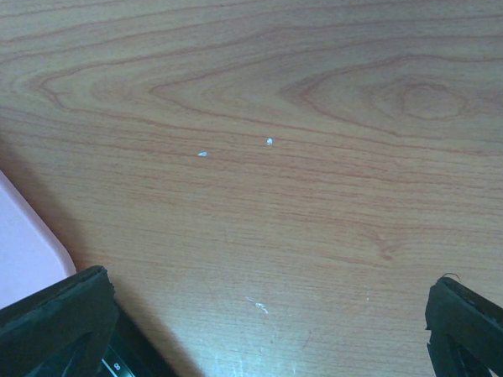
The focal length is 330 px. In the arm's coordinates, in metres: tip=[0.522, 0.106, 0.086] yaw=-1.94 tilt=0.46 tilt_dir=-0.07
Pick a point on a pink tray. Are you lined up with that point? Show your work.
Pink tray: pixel (36, 261)
Spot straight below the gripper: (294, 241)
Offset right in the picture ~ -0.146 m
Offset up in the picture ~ -0.016 m
Picture right, in the arm's axes = (cos(yaw), sin(yaw)) = (cos(-1.94), sin(-1.94)) = (-0.361, -0.933)
Picture up, in the arm's axes = (-sin(yaw), cos(yaw)) = (0.933, -0.361)
Move = offset right * picture right + offset up * picture up = -0.146 * (-0.361, -0.933) + (-0.016) * (0.933, -0.361) = (0.038, 0.142) m
Goal = tip + move = (0.522, 0.106) + (0.038, 0.142) = (0.560, 0.248) m
Distance to move = sqrt(0.038**2 + 0.142**2) = 0.147 m
Lined up (within 0.02 m)? 0.147 >= 0.02, so no
